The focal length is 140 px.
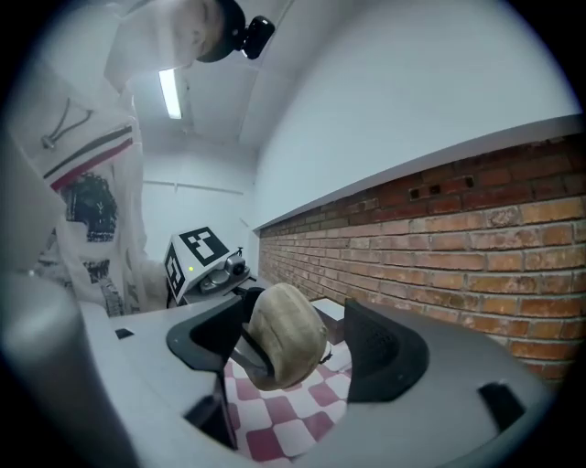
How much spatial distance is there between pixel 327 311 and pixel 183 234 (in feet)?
1.67

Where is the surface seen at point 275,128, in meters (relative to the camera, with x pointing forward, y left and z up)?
(1.610, 0.254, 1.425)

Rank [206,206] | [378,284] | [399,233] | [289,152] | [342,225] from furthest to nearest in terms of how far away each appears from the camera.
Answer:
[206,206]
[289,152]
[342,225]
[378,284]
[399,233]

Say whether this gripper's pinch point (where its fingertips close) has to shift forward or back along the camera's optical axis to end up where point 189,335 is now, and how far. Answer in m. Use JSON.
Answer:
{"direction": "back", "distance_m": 0.070}

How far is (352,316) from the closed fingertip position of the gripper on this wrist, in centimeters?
5.5

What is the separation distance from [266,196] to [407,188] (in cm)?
141.8

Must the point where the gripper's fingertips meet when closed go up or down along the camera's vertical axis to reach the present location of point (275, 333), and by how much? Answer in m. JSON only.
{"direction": "down", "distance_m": 0.025}

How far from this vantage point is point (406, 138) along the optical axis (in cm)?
29.6

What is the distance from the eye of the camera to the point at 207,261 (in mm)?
141

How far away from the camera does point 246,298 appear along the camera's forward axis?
0.17 m

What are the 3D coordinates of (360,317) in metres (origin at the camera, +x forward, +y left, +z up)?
(0.063, -0.036, -0.045)

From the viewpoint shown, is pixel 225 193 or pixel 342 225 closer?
pixel 342 225

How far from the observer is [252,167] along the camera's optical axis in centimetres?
236.7

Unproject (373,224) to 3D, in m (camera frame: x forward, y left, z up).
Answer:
(0.551, -0.343, 0.037)

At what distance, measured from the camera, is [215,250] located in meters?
0.16

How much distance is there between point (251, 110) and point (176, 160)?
1457mm

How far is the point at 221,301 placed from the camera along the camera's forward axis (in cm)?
6.8

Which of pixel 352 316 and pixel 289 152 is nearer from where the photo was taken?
pixel 352 316

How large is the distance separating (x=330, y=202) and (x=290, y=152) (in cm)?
61.5

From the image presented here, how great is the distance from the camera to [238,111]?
1.53 metres

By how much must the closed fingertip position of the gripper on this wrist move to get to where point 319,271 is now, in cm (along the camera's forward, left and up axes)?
(74.8, -16.8, -19.6)

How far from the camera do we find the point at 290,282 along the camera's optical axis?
1188 millimetres

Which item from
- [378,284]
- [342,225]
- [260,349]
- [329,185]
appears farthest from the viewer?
[342,225]

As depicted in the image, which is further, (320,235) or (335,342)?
(320,235)

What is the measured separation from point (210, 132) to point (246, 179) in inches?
42.40

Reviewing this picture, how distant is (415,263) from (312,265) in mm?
630

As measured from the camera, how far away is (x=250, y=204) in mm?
2356
